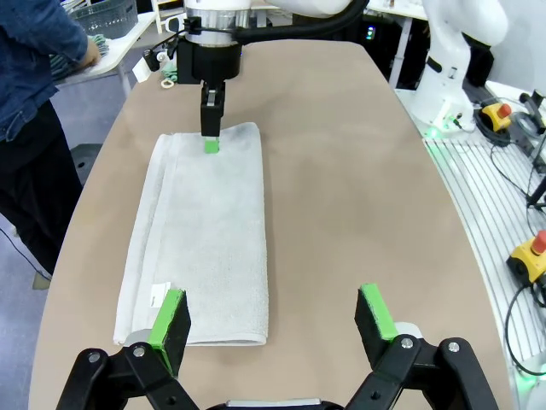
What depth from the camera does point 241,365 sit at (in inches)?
11.71

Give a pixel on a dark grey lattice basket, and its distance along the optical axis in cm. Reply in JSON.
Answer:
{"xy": [107, 15], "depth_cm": 84.7}

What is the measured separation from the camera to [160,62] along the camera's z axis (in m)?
0.39

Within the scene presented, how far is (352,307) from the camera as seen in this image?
337 mm

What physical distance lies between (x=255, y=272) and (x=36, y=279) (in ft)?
5.01

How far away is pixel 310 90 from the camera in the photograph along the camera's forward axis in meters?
0.61

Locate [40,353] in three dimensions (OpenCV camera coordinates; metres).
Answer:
(-0.293, 0.180, 0.283)

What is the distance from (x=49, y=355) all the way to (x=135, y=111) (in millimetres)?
488

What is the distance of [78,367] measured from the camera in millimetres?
75

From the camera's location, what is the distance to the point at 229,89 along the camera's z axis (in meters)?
0.62

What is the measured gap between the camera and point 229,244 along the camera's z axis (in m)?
0.39

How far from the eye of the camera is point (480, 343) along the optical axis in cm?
29.6

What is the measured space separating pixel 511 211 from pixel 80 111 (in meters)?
2.81

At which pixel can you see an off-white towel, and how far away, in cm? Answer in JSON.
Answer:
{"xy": [206, 231], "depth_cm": 39.7}

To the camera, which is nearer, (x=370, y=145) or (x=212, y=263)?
(x=212, y=263)

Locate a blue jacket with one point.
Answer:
(34, 85)

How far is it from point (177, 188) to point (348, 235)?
253 millimetres

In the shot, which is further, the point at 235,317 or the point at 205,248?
the point at 205,248

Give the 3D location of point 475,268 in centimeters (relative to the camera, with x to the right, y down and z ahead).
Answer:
(28.2, 8.0, 36.0)

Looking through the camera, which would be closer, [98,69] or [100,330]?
[100,330]
